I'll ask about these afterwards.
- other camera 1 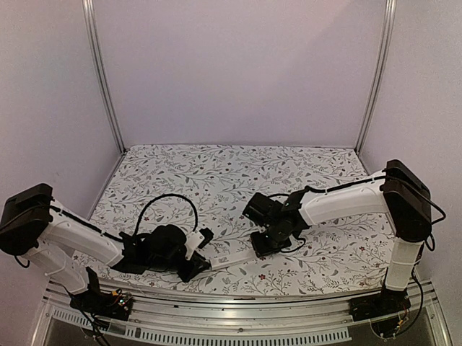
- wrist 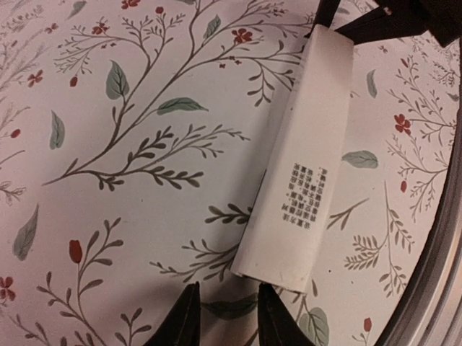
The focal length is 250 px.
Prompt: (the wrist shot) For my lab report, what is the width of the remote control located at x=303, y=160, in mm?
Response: 29mm

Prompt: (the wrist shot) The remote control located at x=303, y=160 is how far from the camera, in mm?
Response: 97mm

